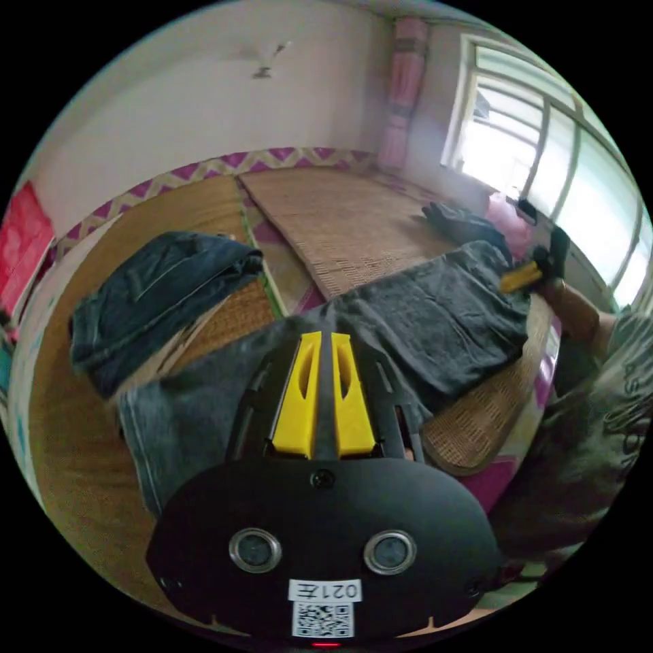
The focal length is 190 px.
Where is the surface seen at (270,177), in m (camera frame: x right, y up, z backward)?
(-0.372, 0.967, -0.929)

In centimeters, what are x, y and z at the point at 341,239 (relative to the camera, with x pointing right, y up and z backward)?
(3.2, 26.2, -49.7)

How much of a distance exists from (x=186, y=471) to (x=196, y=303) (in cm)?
24.4

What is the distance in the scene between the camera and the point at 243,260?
316mm

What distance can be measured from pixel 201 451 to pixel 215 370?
0.107 meters

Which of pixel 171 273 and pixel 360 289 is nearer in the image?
pixel 171 273

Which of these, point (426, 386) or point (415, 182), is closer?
point (426, 386)

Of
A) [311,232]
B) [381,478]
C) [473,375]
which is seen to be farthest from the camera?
[311,232]

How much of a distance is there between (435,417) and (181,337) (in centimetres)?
40.5

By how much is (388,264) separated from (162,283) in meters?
0.481

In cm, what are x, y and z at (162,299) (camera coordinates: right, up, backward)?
(-26.0, 5.2, -22.7)

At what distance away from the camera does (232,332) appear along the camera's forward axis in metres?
0.277

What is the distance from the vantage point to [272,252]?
44.0cm

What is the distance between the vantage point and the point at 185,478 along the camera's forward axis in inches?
5.73

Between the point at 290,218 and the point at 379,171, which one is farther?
the point at 379,171

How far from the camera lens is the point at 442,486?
0.041 m

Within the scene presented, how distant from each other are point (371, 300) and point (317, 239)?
248 millimetres

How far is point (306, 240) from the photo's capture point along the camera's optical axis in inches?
18.62

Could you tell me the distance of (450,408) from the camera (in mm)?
253

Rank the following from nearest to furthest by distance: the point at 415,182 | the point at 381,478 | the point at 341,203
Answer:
1. the point at 381,478
2. the point at 341,203
3. the point at 415,182

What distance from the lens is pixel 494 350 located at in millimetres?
322

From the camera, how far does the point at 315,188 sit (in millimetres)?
815

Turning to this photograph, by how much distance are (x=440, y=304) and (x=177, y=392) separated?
20.04 inches
